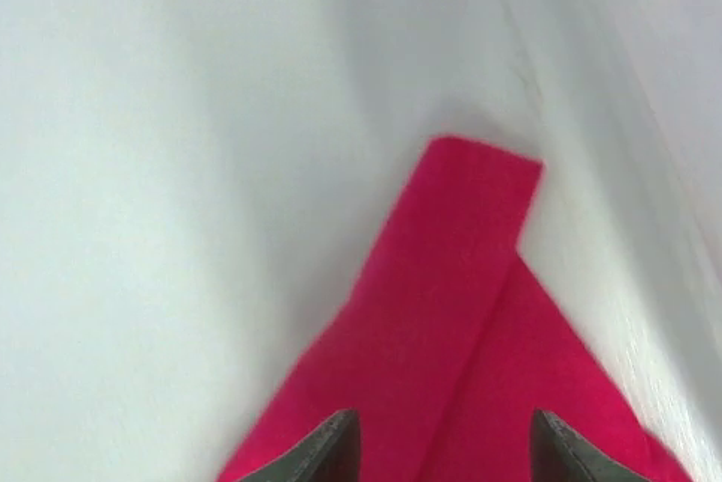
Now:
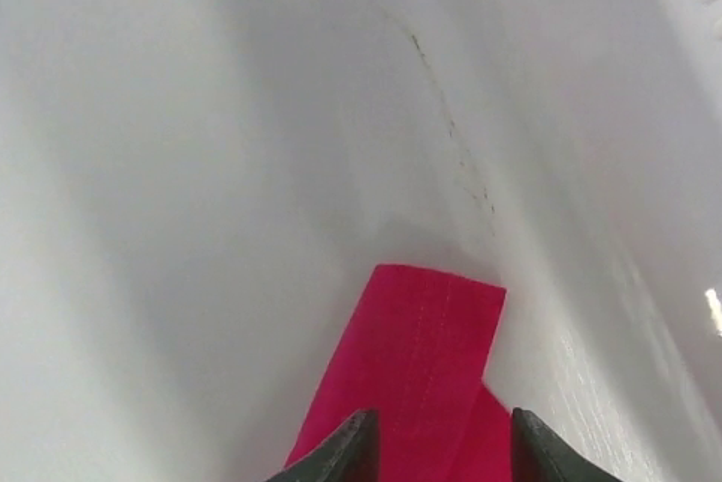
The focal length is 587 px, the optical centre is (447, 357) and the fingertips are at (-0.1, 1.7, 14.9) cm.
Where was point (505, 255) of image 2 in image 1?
[546, 132]
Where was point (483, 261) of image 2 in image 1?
[525, 136]
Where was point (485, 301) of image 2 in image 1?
[523, 174]
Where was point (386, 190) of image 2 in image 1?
[443, 71]
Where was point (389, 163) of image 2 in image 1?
[448, 47]
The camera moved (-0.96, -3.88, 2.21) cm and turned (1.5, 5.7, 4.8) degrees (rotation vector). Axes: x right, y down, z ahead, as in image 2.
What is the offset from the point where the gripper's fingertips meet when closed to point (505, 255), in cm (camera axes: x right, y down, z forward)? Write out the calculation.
Match in image 1: (546, 132)
Lens distortion: small
With the camera's turn undone = (546, 132) rotated by (-1.5, -5.7, -4.8) degrees = (468, 147)
Disparity in y = 147 - 255 = -108 px
Pixels from centre = 147 - 357 = -210 px
Depth = (focal length · move down - pixels from centre · move ahead) / disparity = (587 · (-3.88) - (-210) · 2.21) / (-108) = (-2277.56 - (-464.1)) / (-108) = -1813.46 / (-108) = 16.8 cm
Right of the camera = (x - centre x) · depth / focal length = (505 - 447) · 16.8 / 587 = 1.7 cm
Down from the camera = (y - centre y) · depth / focal length = (255 - 357) · 16.8 / 587 = -2.9 cm
From the fingertips = (right, down, depth) - fingertips = (1.7, -2.9, 16.8) - (-0.1, 1.7, 14.9) = (1.8, -4.6, 1.9) cm
Would closing now pinch that exact spot? no
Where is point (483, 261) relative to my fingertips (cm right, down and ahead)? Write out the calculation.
Match in image 1: (525, 136)
Lens distortion: small
With the camera's turn undone = (525, 136) rotated by (-1.5, -5.7, -4.8) degrees = (448, 152)
Disparity in y = 152 - 261 = -109 px
Pixels from centre = 152 - 357 = -205 px
Depth = (focal length · move down - pixels from centre · move ahead) / disparity = (587 · (-3.88) - (-205) · 2.21) / (-109) = (-2277.56 - (-453.05)) / (-109) = -1824.51 / (-109) = 16.7 cm
Right of the camera = (x - centre x) · depth / focal length = (483 - 447) · 16.7 / 587 = 1.0 cm
Down from the camera = (y - centre y) · depth / focal length = (261 - 357) · 16.7 / 587 = -2.7 cm
From the fingertips = (right, down, depth) - fingertips = (1.0, -2.7, 16.7) - (-0.1, 1.7, 14.9) = (1.1, -4.4, 1.8) cm
Would closing now pinch that exact spot? no
